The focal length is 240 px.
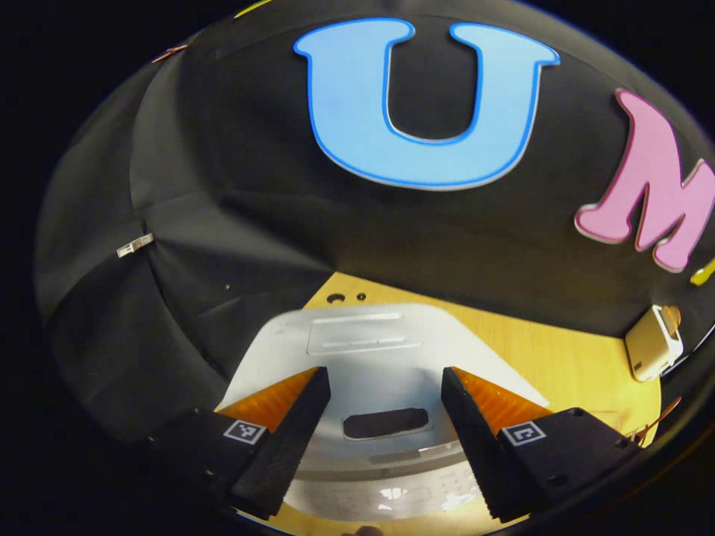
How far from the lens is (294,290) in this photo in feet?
2.17

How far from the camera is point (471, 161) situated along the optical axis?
250mm

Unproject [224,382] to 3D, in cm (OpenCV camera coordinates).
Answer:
(-48.1, 43.8, 65.0)

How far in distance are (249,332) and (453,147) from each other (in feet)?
2.46

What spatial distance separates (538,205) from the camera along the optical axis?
0.25m

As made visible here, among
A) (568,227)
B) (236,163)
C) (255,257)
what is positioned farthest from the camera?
(255,257)

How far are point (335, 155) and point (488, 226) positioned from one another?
25.8 cm

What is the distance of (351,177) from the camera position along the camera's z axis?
13.31 inches

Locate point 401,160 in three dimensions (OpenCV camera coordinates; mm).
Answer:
(55, -164, 286)

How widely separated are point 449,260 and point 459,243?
0.06m

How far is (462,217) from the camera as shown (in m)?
0.32

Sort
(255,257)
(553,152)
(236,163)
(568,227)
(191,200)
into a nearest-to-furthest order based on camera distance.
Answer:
(553,152), (568,227), (236,163), (191,200), (255,257)

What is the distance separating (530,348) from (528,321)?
0.293 ft

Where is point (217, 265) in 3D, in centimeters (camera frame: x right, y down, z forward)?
(-37.1, -1.1, 55.6)

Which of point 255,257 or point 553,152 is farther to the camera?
point 255,257

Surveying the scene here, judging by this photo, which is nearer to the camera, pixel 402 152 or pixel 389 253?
pixel 402 152

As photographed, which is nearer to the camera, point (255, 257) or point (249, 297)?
point (255, 257)

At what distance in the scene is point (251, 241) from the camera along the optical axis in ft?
1.77

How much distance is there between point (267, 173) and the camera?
38.4 centimetres

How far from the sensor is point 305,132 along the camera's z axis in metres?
0.30

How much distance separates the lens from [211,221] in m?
0.49

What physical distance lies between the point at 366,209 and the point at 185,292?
0.55 metres

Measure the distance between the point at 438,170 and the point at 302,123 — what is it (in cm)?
21.3
